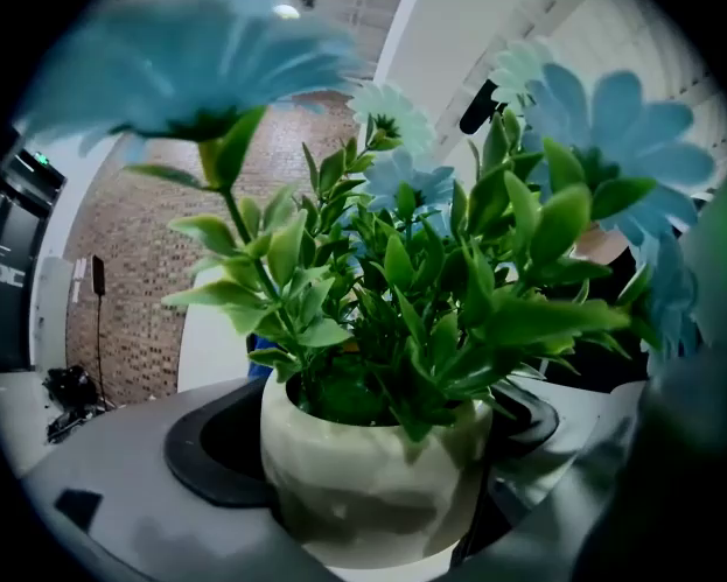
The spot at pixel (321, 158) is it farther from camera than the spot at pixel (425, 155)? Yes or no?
Yes.

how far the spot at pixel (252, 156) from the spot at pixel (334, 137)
1.08m.

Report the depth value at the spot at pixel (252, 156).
1.63m.

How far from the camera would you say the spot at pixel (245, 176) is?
1.58m.

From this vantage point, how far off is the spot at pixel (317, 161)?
1.79m.

